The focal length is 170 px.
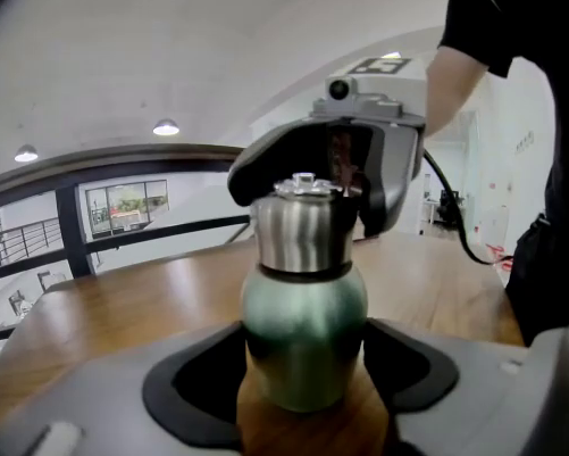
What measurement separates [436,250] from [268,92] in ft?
9.003

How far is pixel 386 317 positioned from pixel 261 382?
0.484ft

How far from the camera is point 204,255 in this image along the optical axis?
389 millimetres

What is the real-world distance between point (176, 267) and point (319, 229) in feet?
1.139

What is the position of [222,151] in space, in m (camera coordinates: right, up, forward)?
(-0.190, 0.231, 0.488)

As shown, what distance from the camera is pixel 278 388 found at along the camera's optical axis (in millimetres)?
86

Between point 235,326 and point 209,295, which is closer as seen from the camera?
point 235,326

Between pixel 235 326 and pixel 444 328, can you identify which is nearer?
pixel 235 326

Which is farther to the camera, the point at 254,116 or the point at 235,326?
the point at 254,116

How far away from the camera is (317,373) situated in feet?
0.258

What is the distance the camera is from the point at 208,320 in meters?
0.171

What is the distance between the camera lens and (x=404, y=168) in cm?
6.2

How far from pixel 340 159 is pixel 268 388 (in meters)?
0.184

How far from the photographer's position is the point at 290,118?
3154 millimetres

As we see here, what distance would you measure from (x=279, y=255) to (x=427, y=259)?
38.7 cm

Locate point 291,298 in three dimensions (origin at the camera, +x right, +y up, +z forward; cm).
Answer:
(0.3, -3.4, 7.8)

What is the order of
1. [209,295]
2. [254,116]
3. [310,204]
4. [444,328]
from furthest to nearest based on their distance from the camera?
[254,116] → [209,295] → [444,328] → [310,204]

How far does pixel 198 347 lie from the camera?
0.215 ft

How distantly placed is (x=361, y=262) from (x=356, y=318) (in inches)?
10.35

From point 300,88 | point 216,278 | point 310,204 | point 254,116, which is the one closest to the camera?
point 310,204

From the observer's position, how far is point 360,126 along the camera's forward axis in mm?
104

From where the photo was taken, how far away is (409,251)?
0.352 m

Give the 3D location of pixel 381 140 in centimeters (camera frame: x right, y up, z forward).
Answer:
(5.2, 5.0, 8.1)
